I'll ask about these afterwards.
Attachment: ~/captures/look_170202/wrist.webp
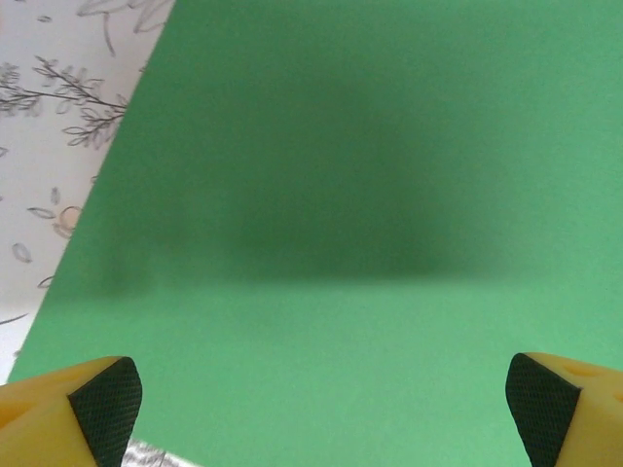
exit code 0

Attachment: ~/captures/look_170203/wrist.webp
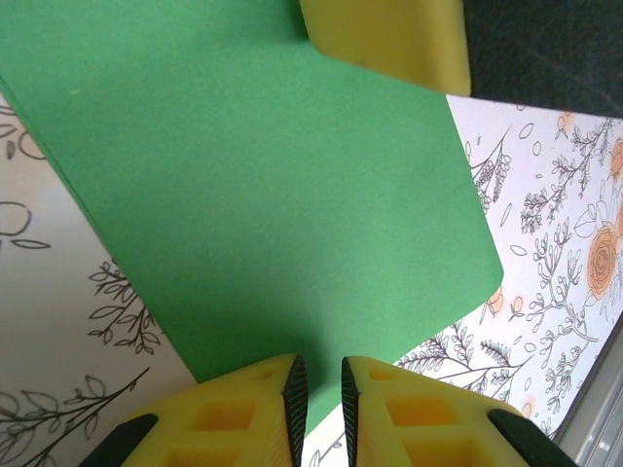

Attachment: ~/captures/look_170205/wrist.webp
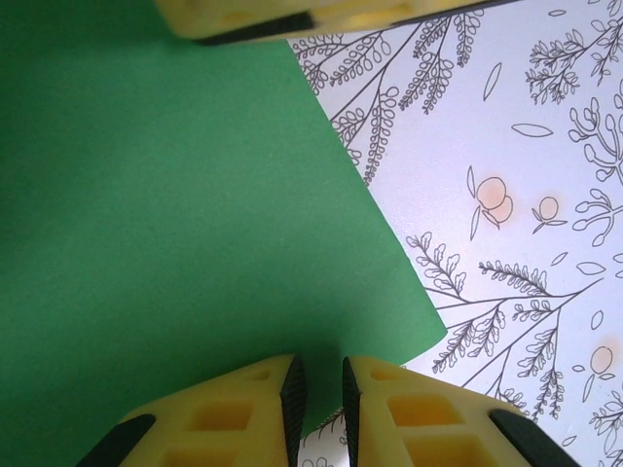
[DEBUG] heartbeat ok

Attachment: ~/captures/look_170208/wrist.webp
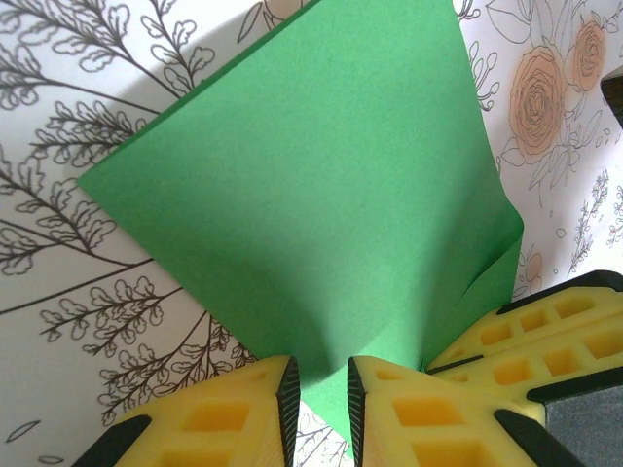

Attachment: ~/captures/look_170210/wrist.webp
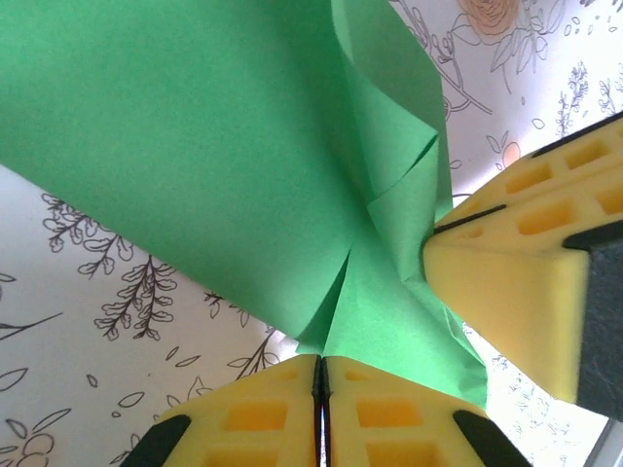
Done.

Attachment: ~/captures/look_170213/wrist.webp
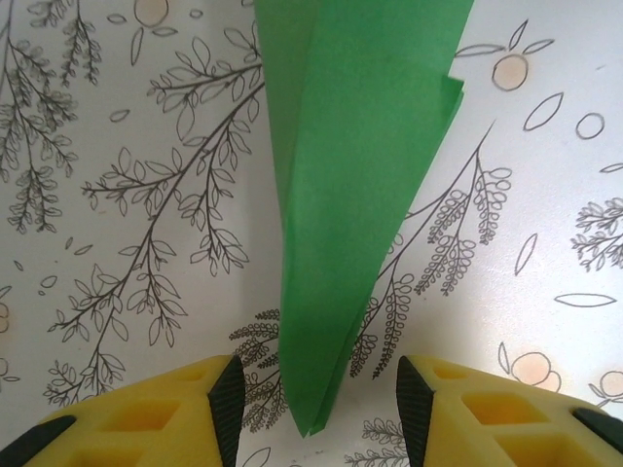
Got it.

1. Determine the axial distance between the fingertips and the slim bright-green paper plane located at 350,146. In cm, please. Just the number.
2.2
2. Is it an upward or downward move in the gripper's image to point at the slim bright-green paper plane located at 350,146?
up
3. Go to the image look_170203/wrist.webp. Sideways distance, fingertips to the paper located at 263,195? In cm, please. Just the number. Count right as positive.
-1.3
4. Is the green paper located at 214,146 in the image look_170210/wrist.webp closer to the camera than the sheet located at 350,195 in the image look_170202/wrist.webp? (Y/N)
Y
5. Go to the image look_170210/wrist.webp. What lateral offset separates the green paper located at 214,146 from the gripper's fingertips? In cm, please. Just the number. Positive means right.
-2.6
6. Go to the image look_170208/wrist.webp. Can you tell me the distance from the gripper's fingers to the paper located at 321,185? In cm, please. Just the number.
4.6
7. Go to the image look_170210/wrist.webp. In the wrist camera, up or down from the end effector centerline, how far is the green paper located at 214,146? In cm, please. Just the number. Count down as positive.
-5.1
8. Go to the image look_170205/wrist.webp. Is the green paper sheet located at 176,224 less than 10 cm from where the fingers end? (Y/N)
Y
